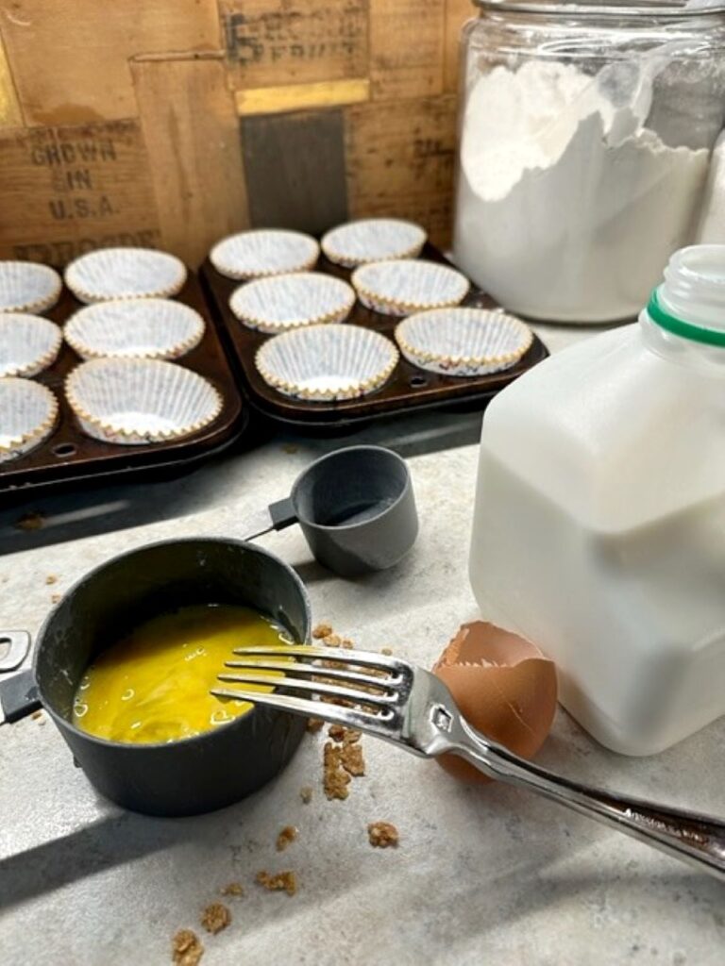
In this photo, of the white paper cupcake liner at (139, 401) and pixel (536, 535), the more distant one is the white paper cupcake liner at (139, 401).
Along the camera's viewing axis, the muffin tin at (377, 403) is 519mm out.
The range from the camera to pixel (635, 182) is 547mm.
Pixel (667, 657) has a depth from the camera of 358mm.
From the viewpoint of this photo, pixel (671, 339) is 349mm away.
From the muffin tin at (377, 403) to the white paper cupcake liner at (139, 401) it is 115mm.
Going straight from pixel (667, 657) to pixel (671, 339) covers 98mm.
